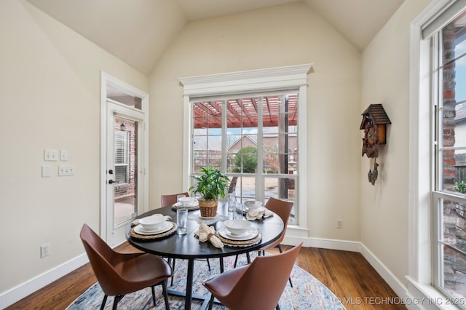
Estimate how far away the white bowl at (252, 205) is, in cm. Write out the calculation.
Edges: (244, 204), (261, 204)
Actual size ≈ 17.7 cm
Size in pixels = 261 - 244 = 17 px
Focal length ≈ 200 px
Distance from the camera = focal length * actual size / size in pixels = 200 * 17.7 / 17 = 208.2 cm
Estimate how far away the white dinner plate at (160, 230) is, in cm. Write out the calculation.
Edges: (133, 230), (173, 225)
Actual size ≈ 28.9 cm
Size in pixels = sqrt((173 - 133)^2 + (230 - 225)^2) = 40 px
Distance from the camera = focal length * actual size / size in pixels = 200 * 28.9 / 40 = 144.5 cm
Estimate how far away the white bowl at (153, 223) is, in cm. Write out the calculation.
Edges: (141, 226), (167, 218)
Actual size ≈ 19.4 cm
Size in pixels = sqrt((167 - 141)^2 + (226 - 218)^2) = 27 px
Distance from the camera = focal length * actual size / size in pixels = 200 * 19.4 / 27 = 143.7 cm
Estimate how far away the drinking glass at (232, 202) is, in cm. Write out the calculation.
Edges: (232, 192), (232, 211)
Actual size ≈ 19.0 cm
Size in pixels = 211 - 192 = 19 px
Distance from the camera = focal length * actual size / size in pixels = 200 * 19.0 / 19 = 200.0 cm
